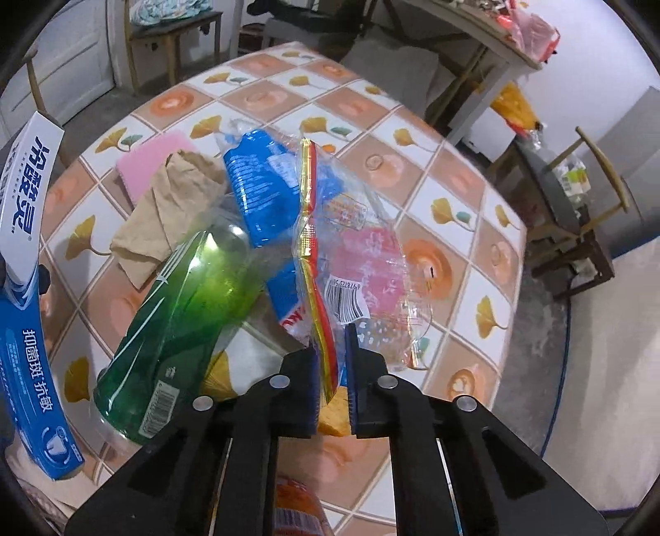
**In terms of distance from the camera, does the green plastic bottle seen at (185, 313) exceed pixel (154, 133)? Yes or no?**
No

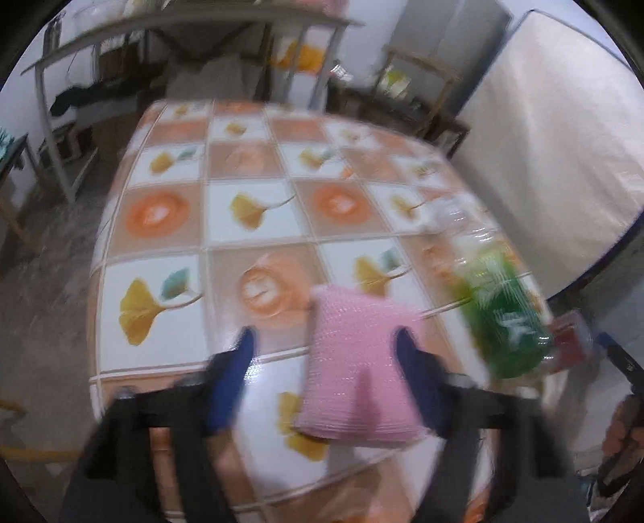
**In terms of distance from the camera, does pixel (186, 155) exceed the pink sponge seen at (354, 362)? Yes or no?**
Yes

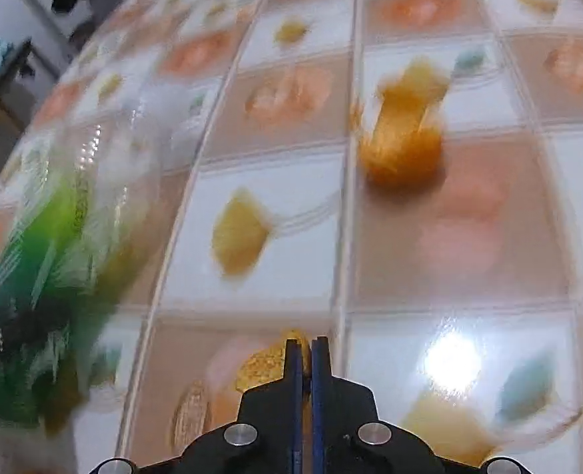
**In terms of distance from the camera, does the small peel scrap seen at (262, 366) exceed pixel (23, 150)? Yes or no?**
No

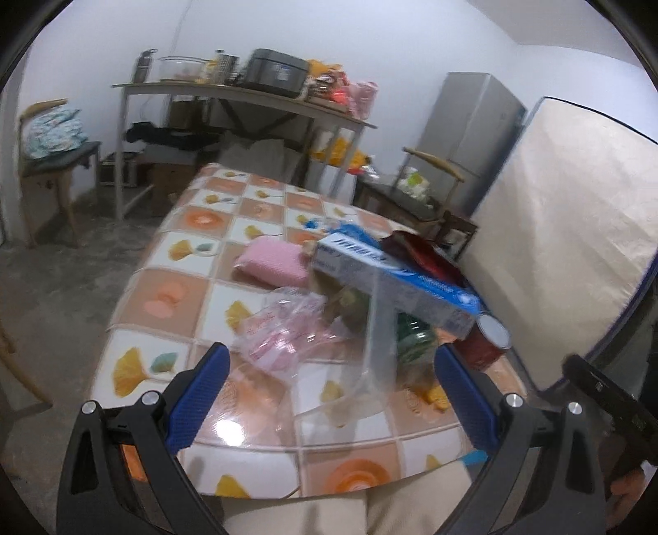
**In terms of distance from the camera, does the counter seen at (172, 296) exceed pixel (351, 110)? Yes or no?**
No

